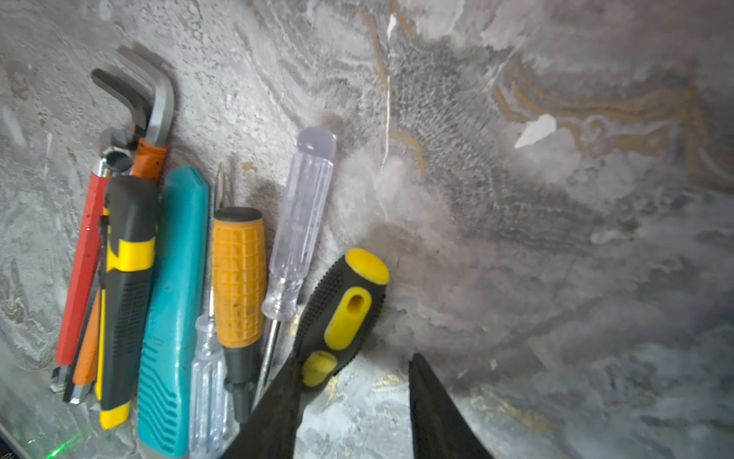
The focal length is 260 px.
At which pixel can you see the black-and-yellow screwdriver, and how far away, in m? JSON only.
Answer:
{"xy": [345, 310], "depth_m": 0.086}

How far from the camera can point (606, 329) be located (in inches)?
3.32

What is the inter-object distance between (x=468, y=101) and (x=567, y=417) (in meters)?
0.110

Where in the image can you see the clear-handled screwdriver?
(302, 222)

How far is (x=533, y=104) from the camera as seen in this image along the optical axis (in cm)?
8.4

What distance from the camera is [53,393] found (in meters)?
0.195

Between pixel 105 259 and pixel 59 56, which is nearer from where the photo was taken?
pixel 105 259

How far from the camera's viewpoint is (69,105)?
0.512 feet

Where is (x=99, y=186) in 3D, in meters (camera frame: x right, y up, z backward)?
(-0.137, 0.020, -0.141)

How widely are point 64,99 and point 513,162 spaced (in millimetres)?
246

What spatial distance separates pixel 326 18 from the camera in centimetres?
10.3

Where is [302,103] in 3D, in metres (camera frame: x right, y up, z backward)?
(-0.020, 0.049, -0.109)

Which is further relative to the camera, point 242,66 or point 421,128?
point 242,66

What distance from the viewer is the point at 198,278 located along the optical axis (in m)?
0.132

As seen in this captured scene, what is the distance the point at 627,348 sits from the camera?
83 millimetres

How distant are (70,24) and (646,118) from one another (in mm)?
273

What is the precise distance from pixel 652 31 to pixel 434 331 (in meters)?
0.110

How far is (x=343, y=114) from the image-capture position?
0.342 ft

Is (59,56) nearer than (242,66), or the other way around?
(242,66)
